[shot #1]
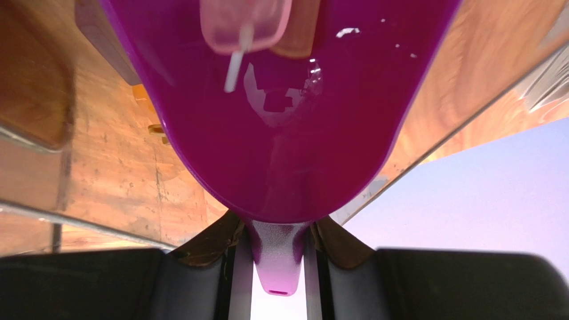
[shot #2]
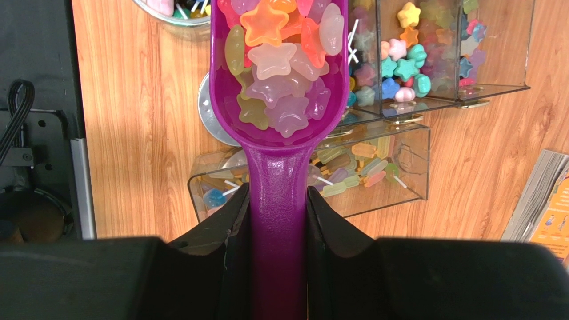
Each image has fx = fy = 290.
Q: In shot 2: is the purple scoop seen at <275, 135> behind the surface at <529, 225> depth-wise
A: Nope.
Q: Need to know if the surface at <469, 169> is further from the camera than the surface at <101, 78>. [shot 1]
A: Yep.
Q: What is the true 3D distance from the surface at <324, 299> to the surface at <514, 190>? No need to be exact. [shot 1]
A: 360 millimeters.
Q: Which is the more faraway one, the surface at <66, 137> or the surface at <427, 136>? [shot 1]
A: The surface at <427, 136>.
